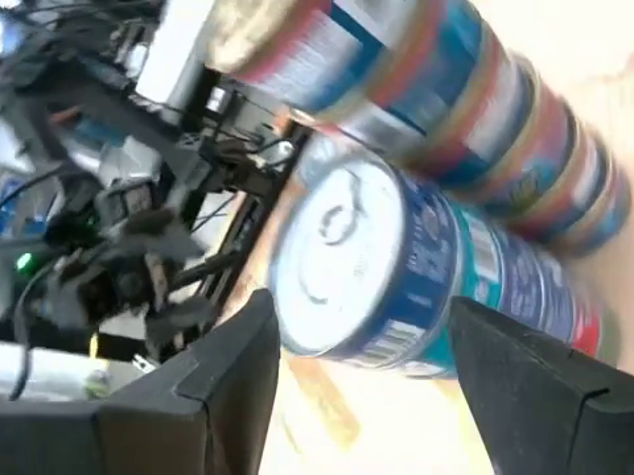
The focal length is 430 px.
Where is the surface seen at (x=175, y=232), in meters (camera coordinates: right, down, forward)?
(-0.133, -0.004, 0.407)

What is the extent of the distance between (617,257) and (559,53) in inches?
9.10

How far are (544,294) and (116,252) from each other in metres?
0.371

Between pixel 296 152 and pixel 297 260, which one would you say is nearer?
pixel 297 260

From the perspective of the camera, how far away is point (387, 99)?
0.161 m

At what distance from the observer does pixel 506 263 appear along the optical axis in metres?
0.178

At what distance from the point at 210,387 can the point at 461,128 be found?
0.492 ft

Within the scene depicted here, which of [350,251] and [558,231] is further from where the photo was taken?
[558,231]

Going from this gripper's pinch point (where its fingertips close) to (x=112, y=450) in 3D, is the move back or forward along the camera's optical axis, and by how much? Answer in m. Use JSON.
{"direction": "back", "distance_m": 0.069}

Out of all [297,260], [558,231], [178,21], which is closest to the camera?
[297,260]

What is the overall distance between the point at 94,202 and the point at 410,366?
0.419 metres

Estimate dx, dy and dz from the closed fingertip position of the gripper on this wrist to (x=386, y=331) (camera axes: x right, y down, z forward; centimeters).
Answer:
(1.1, 1.3, 3.9)

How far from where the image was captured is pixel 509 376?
0.251 feet

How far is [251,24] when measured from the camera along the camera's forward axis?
14.8 centimetres

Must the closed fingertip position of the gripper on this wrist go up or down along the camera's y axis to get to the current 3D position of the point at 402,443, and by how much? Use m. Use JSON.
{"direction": "down", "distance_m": 0.171}

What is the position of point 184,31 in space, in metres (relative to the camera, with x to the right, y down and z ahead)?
(-0.342, -0.533, 1.113)

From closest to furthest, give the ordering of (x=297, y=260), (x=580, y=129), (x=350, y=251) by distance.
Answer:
(x=350, y=251)
(x=297, y=260)
(x=580, y=129)

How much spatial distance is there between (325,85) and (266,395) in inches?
4.27

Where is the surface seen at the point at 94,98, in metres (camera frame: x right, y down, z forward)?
(-0.306, -0.192, 0.595)

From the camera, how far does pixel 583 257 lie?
27.2 centimetres

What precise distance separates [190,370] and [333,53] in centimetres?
11.4

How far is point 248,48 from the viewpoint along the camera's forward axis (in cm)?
14.7

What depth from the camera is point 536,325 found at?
18.5cm

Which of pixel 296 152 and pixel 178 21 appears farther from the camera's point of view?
pixel 178 21

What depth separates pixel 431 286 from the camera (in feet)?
0.492

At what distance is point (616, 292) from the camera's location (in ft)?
0.823

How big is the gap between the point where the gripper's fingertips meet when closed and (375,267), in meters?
0.038
